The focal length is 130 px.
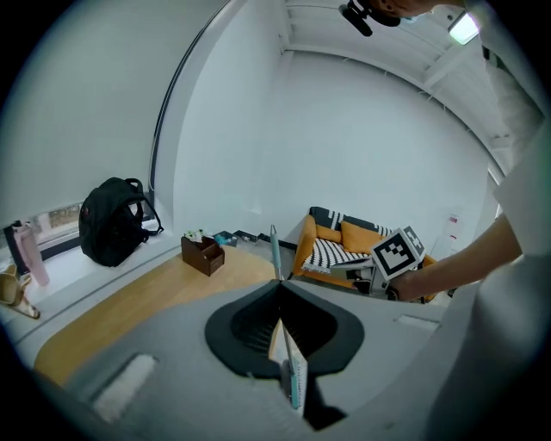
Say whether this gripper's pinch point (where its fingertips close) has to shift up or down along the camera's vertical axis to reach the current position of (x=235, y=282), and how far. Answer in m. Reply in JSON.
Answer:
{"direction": "down", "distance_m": 0.191}

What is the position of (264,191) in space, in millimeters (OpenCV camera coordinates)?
(-145, -333, 1582)

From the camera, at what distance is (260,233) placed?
5.695 feet

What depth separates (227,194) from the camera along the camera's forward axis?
1.184 meters

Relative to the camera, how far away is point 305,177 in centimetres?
144.9

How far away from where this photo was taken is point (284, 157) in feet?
4.703

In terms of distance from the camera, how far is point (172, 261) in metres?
0.447

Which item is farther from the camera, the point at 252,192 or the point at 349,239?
the point at 252,192

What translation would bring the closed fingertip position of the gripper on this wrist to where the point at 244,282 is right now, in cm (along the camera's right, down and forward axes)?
(-13.3, 19.6, 35.6)

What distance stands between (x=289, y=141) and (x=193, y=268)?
1510 mm

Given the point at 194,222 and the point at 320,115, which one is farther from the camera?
the point at 320,115

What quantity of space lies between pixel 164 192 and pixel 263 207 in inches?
43.78

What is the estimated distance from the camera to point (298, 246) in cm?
106.1

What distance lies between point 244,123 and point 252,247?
1333 mm

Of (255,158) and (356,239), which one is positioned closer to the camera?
(356,239)

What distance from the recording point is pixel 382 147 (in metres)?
1.166

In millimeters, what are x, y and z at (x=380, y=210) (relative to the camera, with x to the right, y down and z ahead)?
(1274, -98, 1343)

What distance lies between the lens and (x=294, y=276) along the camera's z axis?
1.169 metres

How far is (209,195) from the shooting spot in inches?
37.48

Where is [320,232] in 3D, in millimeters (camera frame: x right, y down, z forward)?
(453, 148, 1293)

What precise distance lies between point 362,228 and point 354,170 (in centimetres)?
67.1

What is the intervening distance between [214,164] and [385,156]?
179.9 cm

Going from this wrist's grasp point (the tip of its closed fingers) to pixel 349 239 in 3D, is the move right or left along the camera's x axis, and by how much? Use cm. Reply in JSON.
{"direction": "right", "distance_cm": 70.3}

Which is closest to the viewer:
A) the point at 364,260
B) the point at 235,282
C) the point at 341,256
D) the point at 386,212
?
the point at 364,260

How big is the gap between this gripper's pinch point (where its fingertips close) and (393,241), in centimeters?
18.2

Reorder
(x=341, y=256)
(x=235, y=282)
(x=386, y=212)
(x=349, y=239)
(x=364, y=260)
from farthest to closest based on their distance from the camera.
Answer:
1. (x=386, y=212)
2. (x=349, y=239)
3. (x=341, y=256)
4. (x=235, y=282)
5. (x=364, y=260)

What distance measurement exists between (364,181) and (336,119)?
31.13 inches
